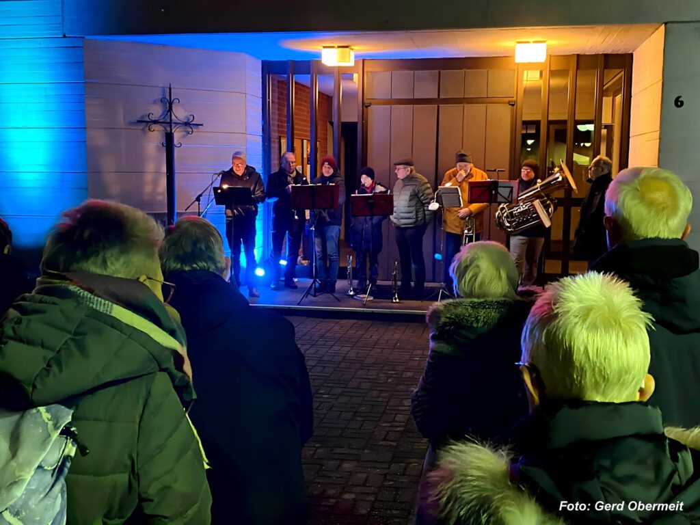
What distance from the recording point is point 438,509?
1651 millimetres

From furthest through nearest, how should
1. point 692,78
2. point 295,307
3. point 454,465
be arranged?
point 295,307 → point 692,78 → point 454,465

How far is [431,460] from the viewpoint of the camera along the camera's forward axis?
10.3 ft

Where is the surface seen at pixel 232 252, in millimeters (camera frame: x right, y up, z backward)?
(-1693, 143, -10320)

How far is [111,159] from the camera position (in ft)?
33.6

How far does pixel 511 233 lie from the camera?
10.0 meters

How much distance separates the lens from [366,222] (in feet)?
34.9

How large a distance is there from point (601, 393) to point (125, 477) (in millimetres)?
1265

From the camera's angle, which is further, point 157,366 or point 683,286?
point 683,286

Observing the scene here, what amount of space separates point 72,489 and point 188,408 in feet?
1.85

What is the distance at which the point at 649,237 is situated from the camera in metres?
2.97

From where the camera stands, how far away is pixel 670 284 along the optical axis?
111 inches

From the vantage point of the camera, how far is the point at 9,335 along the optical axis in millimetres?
1817

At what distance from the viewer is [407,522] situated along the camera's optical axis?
165 inches

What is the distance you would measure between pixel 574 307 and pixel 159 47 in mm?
9805

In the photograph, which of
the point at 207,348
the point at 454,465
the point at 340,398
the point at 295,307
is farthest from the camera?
the point at 295,307

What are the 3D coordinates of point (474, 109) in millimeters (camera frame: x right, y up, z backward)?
(1992, 2439, -11406)

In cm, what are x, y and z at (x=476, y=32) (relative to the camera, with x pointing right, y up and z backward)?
(163, 296, -918)

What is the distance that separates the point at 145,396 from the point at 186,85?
30.5 feet

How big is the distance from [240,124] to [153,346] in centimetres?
942

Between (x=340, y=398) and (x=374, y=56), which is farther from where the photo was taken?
(x=374, y=56)

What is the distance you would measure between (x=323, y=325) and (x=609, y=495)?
7973mm

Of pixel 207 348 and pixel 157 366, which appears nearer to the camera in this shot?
pixel 157 366
